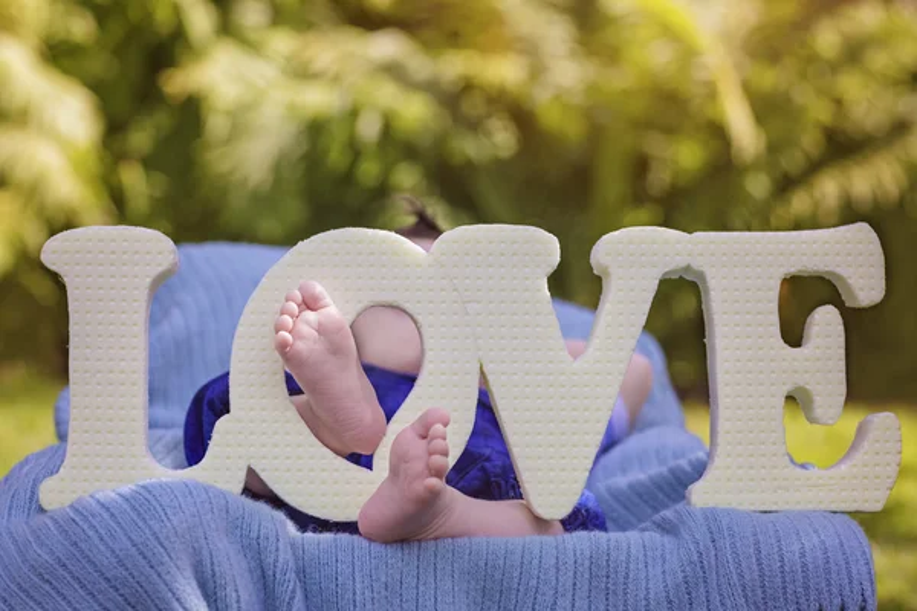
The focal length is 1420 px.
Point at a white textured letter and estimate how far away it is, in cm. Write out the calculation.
Position in the image: (537, 353)
Edge pixels: (515, 228), (570, 509)
Size in the image = sqrt((570 - 515)^2 + (509 - 228)^2) = 286 px
True size ≈ 16.0 cm
Distance from the camera = focal length * true size / size in the image = 1420 * 16.0 / 286 = 79.4 cm
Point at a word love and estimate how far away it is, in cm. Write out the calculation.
Position in the image: (486, 335)
Edge pixels: (71, 359), (841, 359)
Size in the image = 841 - 71 = 770 px
True size ≈ 43.0 cm
Distance from the camera = focal length * true size / size in the image = 1420 * 43.0 / 770 = 79.3 cm
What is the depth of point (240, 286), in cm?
116.5
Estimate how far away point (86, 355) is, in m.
0.780
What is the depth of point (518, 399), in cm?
79.3
